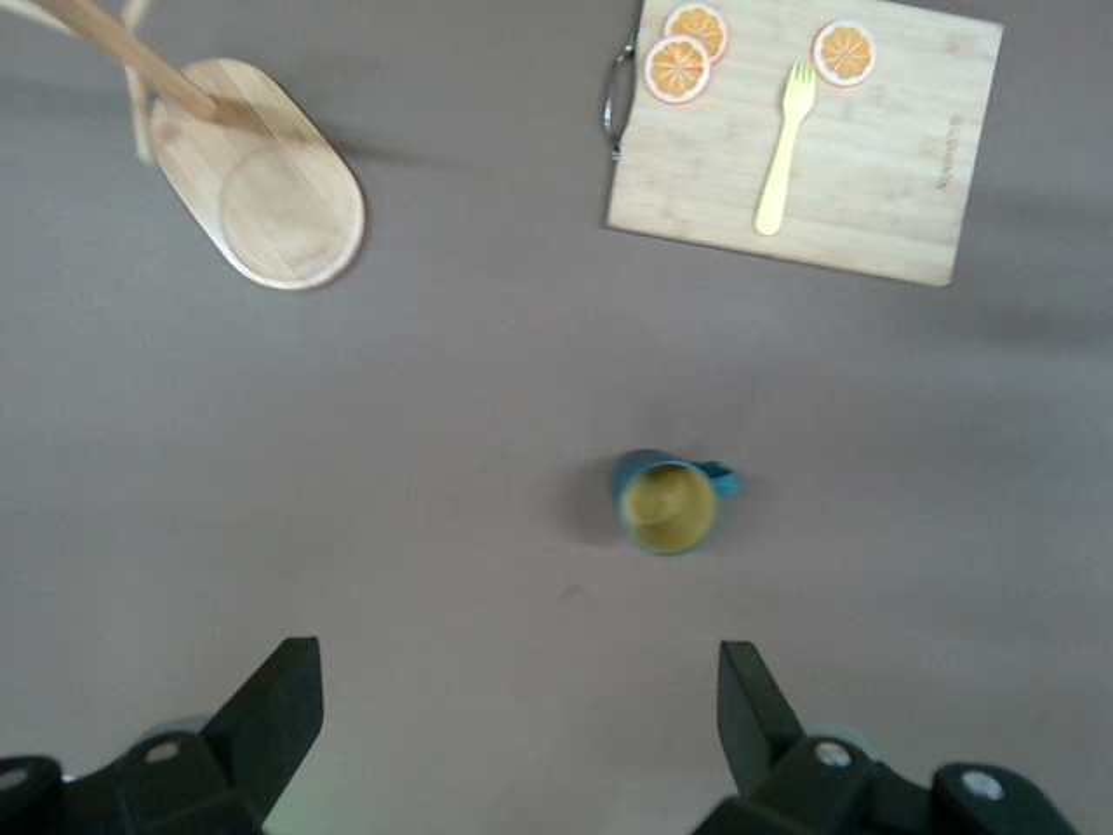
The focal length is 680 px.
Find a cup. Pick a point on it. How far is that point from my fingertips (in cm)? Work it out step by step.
Where the fingertips would meet: at (519, 679), depth ≈ 16.4 cm
Cup: at (666, 496), depth ≈ 62.4 cm
Forward = object depth − fingertip depth = 62.4 − 16.4 = 46.0 cm
Right of the fingertips ≈ 10.7 cm
Down from the fingertips ≈ 0.4 cm
Distance = √(forward² + right² + down²) = √(46.0² + 10.7² + 0.4²) = 47.2 cm
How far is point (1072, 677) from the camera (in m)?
0.693
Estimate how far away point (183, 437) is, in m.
0.632
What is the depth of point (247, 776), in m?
0.119
